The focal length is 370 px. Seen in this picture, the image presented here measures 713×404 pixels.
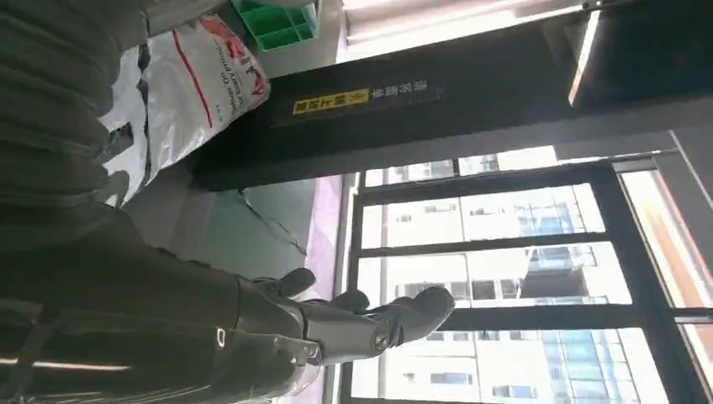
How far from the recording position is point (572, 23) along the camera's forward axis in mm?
394
